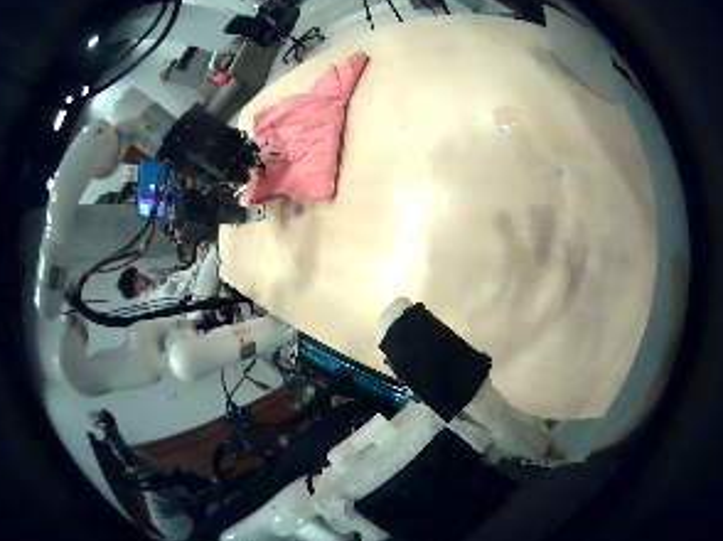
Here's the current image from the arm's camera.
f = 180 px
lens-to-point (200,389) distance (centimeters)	121.9
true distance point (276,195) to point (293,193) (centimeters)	5.0
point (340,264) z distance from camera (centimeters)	33.6
